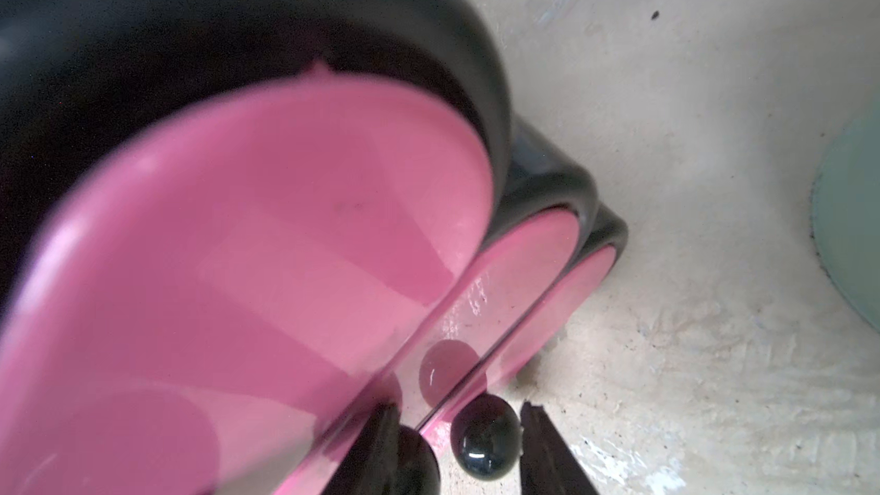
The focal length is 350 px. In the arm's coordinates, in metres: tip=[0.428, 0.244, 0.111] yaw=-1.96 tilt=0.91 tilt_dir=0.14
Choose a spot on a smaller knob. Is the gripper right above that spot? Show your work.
Smaller knob: pixel (486, 434)
Spot straight below the gripper: (565, 391)
Offset right in the picture ~ -0.019 m
Offset up in the picture ~ -0.012 m
Picture right, in the arm's axes = (cos(yaw), sin(yaw)) = (cos(-1.96), sin(-1.96)) = (-0.379, -0.925)
Picture up, in the arm's axes = (-sin(yaw), cos(yaw)) = (0.925, -0.379)
Move = offset right * picture right + offset up * picture up = -0.019 * (-0.379, -0.925) + (-0.012) * (0.925, -0.379) = (-0.004, 0.022) m
Goal = tip + move = (0.428, 0.244) + (-0.004, 0.022) = (0.424, 0.266) m
Length of the move = sqrt((-0.004)**2 + 0.022**2) = 0.022 m
Lined up (within 0.02 m)? 0.022 >= 0.02, so no
